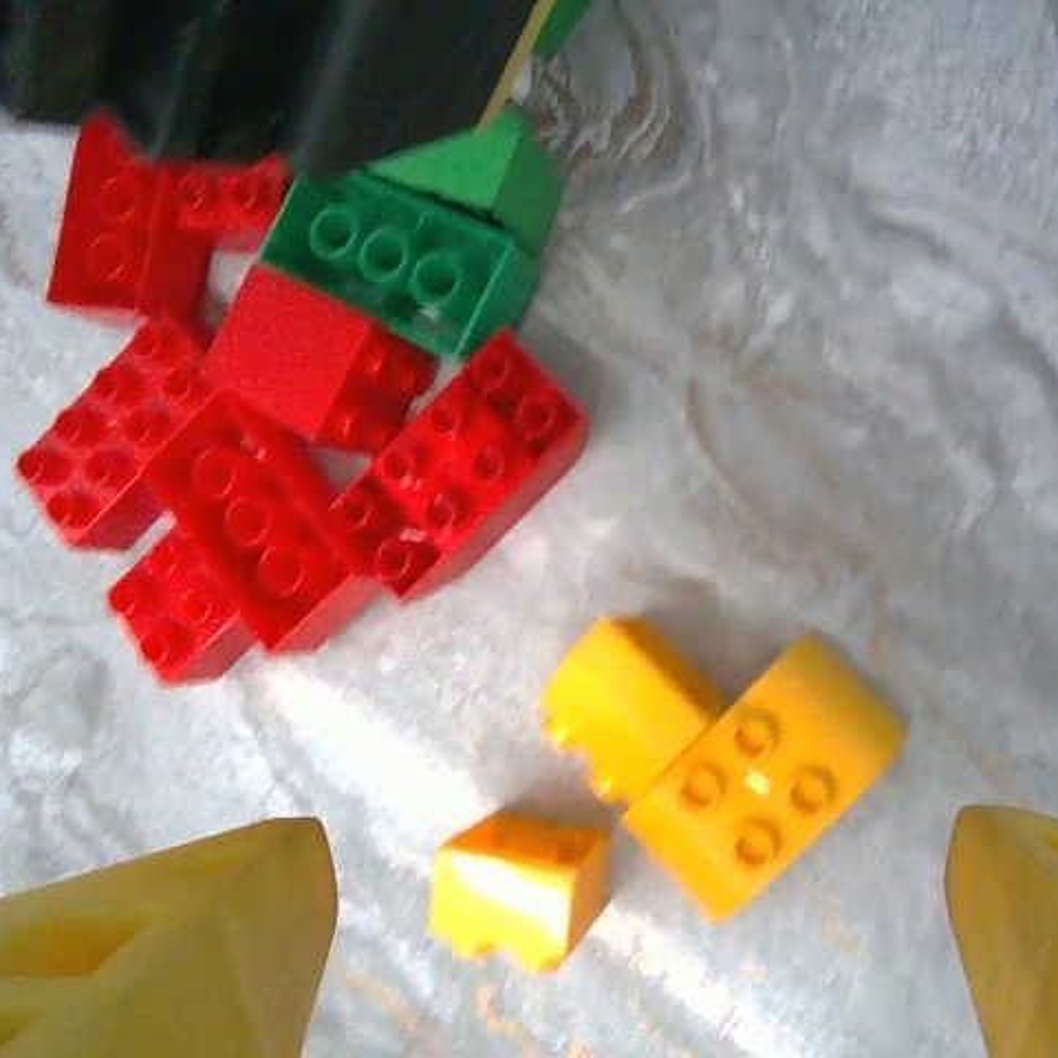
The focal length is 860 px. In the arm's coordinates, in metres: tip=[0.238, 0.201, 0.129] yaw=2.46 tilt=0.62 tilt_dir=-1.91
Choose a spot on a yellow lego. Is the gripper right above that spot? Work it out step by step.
Yellow lego: pixel (807, 739)
Where the gripper would land: (740, 753)
Error right in the picture ≈ 0.014 m
Error up in the picture ≈ 0.002 m
Picture right, in the arm's axes = (cos(yaw), sin(yaw)) = (cos(2.46), sin(2.46)) = (-0.777, 0.630)
Picture up, in the arm's axes = (-sin(yaw), cos(yaw)) = (-0.630, -0.777)
Move = error right × picture right + error up × picture up = 0.014 × (-0.777, 0.630) + 0.002 × (-0.630, -0.777) = (-0.012, 0.007) m
Goal = tip + move = (0.238, 0.201) + (-0.012, 0.007) = (0.226, 0.208) m
Length of the move = √((-0.012)² + 0.007²) = 0.014 m
Lined up (within 0.02 m)? 0.014 < 0.02, so yes
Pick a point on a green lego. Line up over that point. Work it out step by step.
Green lego: pixel (492, 170)
Where the gripper would land: (740, 753)
Error right in the picture ≈ -0.050 m
Error up in the picture ≈ 0.130 m
Picture right, in the arm's axes = (cos(yaw), sin(yaw)) = (cos(2.46), sin(2.46)) = (-0.777, 0.630)
Picture up, in the arm's axes = (-sin(yaw), cos(yaw)) = (-0.630, -0.777)
Move = error right × picture right + error up × picture up = -0.050 × (-0.777, 0.630) + 0.130 × (-0.630, -0.777) = (-0.043, -0.133) m
Goal = tip + move = (0.238, 0.201) + (-0.043, -0.133) = (0.195, 0.068) m
Length of the move = √((-0.043)² + (-0.133)²) = 0.140 m
Already lined up (within 0.02 m)? 0.140 ≥ 0.02, so no
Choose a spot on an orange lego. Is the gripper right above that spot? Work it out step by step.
Orange lego: pixel (519, 882)
Where the gripper would land: (740, 753)
Error right in the picture ≈ -0.047 m
Error up in the picture ≈ -0.026 m
Picture right, in the arm's axes = (cos(yaw), sin(yaw)) = (cos(2.46), sin(2.46)) = (-0.777, 0.630)
Picture up, in the arm's axes = (-sin(yaw), cos(yaw)) = (-0.630, -0.777)
Move = error right × picture right + error up × picture up = -0.047 × (-0.777, 0.630) + (-0.026) × (-0.630, -0.777) = (0.053, -0.009) m
Goal = tip + move = (0.238, 0.201) + (0.053, -0.009) = (0.291, 0.192) m
Length of the move = √(0.053² + (-0.009)²) = 0.054 m
Lined up (within 0.02 m)? 0.054 ≥ 0.02, so no
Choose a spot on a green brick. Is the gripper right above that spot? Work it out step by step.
Green brick: pixel (430, 270)
Where the gripper would land: (740, 753)
Error right in the picture ≈ -0.071 m
Error up in the picture ≈ 0.115 m
Picture right, in the arm's axes = (cos(yaw), sin(yaw)) = (cos(2.46), sin(2.46)) = (-0.777, 0.630)
Picture up, in the arm's axes = (-sin(yaw), cos(yaw)) = (-0.630, -0.777)
Move = error right × picture right + error up × picture up = -0.071 × (-0.777, 0.630) + 0.115 × (-0.630, -0.777) = (-0.017, -0.134) m
Goal = tip + move = (0.238, 0.201) + (-0.017, -0.134) = (0.221, 0.067) m
Length of the move = √((-0.017)² + (-0.134)²) = 0.135 m
Lined up (within 0.02 m)? 0.135 ≥ 0.02, so no
